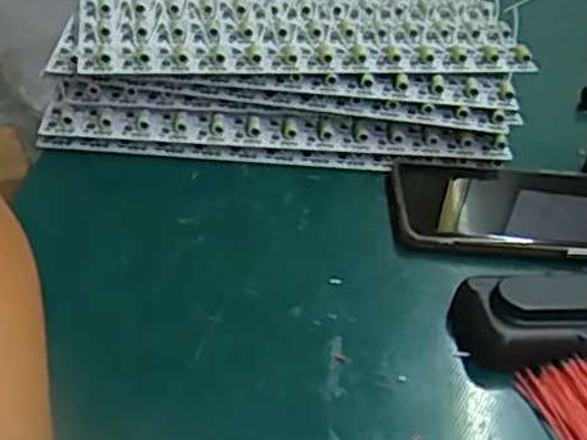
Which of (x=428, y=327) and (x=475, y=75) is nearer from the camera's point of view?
(x=428, y=327)

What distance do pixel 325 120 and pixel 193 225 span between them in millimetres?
116

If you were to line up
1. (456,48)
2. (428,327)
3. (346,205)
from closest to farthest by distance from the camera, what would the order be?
1. (428,327)
2. (346,205)
3. (456,48)

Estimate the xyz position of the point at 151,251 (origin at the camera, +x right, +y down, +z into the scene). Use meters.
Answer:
(-0.075, 0.017, 0.428)

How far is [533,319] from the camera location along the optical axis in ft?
1.255

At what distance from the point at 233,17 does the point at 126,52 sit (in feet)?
0.282

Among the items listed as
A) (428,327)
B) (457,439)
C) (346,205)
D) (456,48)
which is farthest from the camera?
(456,48)

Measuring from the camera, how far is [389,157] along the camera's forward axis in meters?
0.507

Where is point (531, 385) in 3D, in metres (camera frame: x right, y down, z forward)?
(0.110, 0.077, 0.377)

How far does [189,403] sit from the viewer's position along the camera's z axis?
35.1cm

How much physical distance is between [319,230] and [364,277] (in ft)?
0.149

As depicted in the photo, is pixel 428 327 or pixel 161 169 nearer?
pixel 428 327

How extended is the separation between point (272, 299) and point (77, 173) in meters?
0.154

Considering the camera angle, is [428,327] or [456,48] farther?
[456,48]

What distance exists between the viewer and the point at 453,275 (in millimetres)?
434

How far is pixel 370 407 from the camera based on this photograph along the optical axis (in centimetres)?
35.9

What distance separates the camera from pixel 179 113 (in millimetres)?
502

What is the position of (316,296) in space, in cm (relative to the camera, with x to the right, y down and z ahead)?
(1.1, 3.9, 41.1)

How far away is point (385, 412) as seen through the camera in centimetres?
35.8

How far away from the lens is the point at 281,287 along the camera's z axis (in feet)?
1.360

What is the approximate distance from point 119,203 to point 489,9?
30.5 cm

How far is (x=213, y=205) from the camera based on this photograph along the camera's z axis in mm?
463

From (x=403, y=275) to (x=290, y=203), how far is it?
0.270 ft
